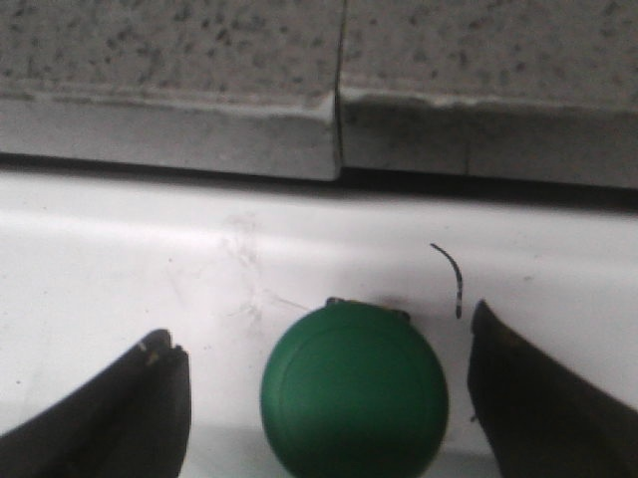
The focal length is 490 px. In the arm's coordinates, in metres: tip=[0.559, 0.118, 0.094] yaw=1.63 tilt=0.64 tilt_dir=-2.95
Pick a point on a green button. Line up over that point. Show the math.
Green button: at (355, 390)
Spot straight below the gripper: (328, 362)
Offset right in the image: about 0.008 m
Offset up in the image: about -0.005 m
Image right, in the arm's axes = (cos(yaw), sin(yaw)) = (cos(1.63), sin(1.63)) = (-0.059, 0.998)
Image up, in the arm's axes = (-sin(yaw), cos(yaw)) = (-0.998, -0.059)
Move = offset right * image right + offset up * image up = 0.008 * (-0.059, 0.998) + (-0.005) * (-0.998, -0.059) = (0.005, 0.008) m
Target = tip + move = (0.559, 0.118) + (0.005, 0.008) = (0.564, 0.126) m
Distance to move = sqrt(0.005^2 + 0.008^2) = 0.009 m
Lined up before the move (within 0.02 m)? 0.009 < 0.02, so yes
